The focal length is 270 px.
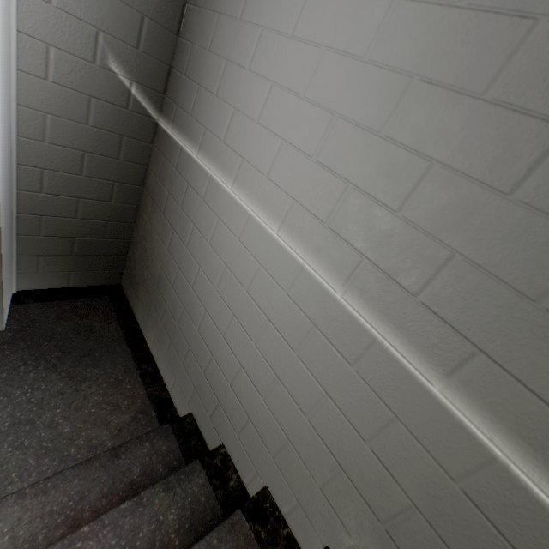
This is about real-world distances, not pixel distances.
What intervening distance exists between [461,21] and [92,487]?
2210mm

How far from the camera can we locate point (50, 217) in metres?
1.91

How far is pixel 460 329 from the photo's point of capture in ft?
2.43

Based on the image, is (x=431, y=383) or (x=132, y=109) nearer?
(x=431, y=383)

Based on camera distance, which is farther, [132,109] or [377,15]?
[132,109]

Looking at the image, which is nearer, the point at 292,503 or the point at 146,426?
the point at 292,503

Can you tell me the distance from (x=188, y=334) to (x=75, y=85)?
1.58 meters

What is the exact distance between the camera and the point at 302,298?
3.64 feet

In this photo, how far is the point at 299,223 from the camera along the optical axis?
110 cm

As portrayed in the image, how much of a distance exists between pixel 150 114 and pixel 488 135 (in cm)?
195

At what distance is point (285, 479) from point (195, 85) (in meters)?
2.09

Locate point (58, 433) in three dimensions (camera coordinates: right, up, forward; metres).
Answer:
(-1.21, -0.89, 1.54)

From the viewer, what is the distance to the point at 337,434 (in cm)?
102

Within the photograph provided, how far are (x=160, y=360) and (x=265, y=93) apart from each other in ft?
6.16

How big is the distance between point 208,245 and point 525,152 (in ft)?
4.37

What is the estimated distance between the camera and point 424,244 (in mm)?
793

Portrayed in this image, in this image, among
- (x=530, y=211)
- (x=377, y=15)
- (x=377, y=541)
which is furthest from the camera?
(x=377, y=541)

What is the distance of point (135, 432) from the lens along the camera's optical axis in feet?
5.59

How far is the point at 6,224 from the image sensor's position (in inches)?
62.2

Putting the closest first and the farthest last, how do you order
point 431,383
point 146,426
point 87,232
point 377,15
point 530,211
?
1. point 530,211
2. point 431,383
3. point 377,15
4. point 146,426
5. point 87,232

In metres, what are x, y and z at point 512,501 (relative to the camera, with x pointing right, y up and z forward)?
(0.59, -0.56, 0.68)

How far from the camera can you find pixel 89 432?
1601 millimetres

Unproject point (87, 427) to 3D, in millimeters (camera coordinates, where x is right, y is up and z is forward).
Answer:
(-1102, -900, 1614)
